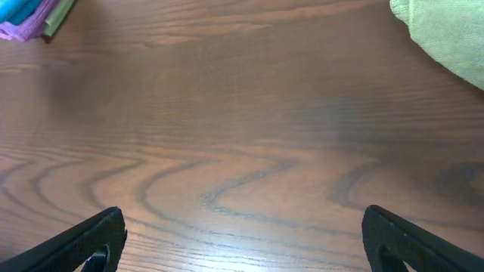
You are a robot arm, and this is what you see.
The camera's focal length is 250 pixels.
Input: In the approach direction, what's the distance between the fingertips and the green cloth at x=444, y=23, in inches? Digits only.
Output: 7.1
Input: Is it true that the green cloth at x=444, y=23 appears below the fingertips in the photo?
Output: no
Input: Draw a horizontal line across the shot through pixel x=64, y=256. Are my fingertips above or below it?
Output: above
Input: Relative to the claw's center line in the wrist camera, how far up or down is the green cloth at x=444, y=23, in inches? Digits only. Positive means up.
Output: 2.8
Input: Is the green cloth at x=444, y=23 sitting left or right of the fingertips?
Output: right
